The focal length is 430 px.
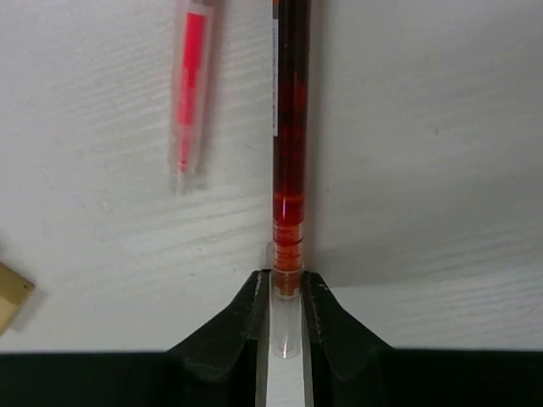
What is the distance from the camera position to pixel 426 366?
32mm

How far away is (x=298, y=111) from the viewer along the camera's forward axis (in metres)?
0.12

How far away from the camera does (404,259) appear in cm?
13.9

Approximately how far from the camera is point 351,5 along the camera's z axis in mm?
110

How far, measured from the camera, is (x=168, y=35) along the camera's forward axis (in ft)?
0.40

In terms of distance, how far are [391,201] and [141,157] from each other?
0.08 meters

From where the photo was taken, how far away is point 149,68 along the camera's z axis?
4.97 inches

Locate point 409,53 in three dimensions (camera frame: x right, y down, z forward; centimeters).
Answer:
(3.6, -3.9, 11.3)

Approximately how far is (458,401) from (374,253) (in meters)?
0.11

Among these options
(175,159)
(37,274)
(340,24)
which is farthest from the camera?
(37,274)

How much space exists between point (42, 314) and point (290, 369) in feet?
0.34

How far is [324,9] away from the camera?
11.2 centimetres

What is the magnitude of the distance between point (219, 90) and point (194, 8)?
2.2cm

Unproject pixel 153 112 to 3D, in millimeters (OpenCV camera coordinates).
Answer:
(-35, -27, 132)

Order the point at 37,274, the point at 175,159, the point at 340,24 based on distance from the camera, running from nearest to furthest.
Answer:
the point at 340,24 < the point at 175,159 < the point at 37,274

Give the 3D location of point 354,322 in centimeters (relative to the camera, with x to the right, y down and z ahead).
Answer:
(1.9, 2.7, 9.5)

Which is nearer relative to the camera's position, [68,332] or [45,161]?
[45,161]

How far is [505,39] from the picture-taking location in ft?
0.35

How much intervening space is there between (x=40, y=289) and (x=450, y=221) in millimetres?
155

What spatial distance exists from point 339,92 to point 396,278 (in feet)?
0.21

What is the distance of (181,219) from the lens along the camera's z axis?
0.479ft

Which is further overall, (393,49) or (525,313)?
(525,313)

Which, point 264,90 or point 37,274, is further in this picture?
point 37,274
